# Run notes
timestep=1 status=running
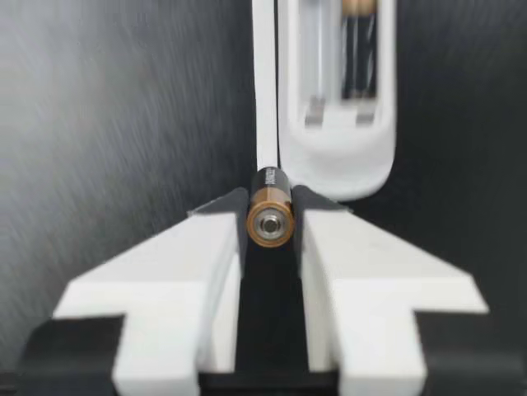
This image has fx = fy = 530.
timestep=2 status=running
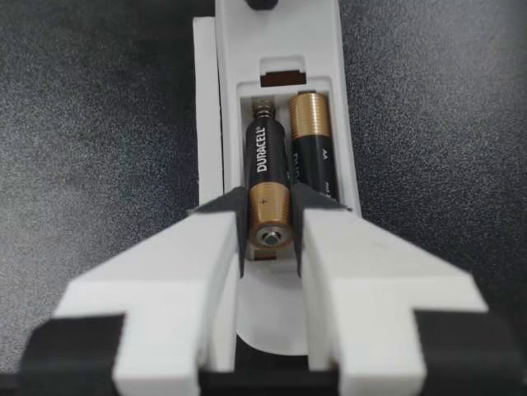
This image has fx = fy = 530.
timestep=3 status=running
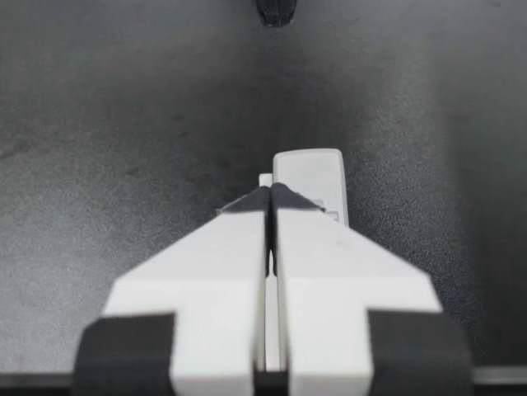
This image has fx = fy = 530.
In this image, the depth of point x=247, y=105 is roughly 0.397 metres.
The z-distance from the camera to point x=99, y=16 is 0.456 metres.
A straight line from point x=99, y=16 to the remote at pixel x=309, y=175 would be 0.255 metres long.
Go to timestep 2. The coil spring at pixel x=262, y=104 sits 0.181 metres from the camera.
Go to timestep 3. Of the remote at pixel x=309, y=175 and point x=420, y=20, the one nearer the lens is the remote at pixel x=309, y=175.
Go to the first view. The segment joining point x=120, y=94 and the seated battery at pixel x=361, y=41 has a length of 0.101 metres.
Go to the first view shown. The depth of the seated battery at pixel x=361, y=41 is 0.195 metres.
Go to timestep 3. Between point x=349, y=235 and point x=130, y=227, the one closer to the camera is point x=349, y=235.
